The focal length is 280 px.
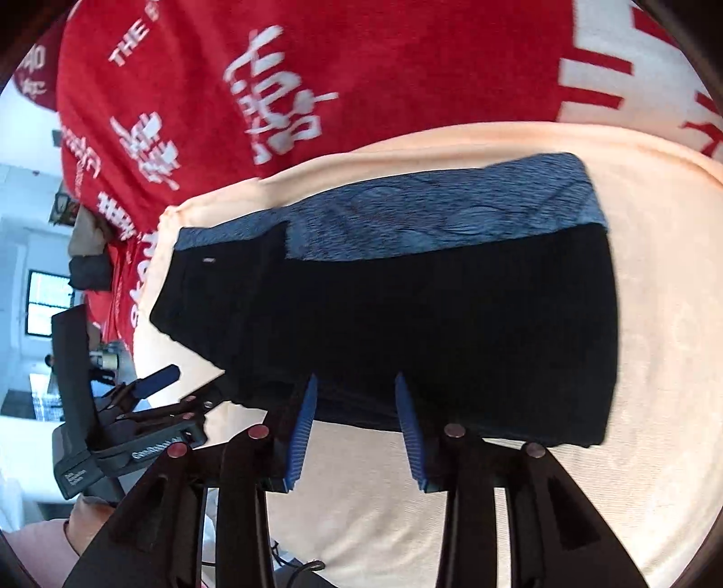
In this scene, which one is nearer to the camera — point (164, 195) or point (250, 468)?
point (250, 468)

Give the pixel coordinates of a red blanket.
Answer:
(407, 68)

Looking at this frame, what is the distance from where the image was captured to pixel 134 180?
43.3 centimetres

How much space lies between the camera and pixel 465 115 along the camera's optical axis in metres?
0.161

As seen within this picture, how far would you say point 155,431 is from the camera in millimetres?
129

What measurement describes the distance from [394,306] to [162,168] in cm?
49.7

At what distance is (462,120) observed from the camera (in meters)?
0.167

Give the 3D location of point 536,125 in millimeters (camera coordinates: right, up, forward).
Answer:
(138, 139, 142)

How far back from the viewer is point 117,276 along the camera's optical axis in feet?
3.122

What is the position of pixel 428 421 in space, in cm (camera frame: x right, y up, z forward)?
(2.5, -3.8, 8.4)

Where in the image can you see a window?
(45, 303)

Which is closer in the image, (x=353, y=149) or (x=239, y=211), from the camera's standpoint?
(x=353, y=149)

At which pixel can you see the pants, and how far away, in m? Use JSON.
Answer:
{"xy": [429, 326], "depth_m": 0.152}

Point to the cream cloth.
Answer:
(655, 362)

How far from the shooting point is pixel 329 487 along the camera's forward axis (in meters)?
0.190

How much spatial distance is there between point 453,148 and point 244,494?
24.0 cm

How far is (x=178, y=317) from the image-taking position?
15.35 inches

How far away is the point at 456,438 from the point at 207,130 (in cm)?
42.3

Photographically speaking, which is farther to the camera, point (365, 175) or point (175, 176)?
point (175, 176)

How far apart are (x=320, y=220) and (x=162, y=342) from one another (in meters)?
0.436

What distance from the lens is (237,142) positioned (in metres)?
0.296
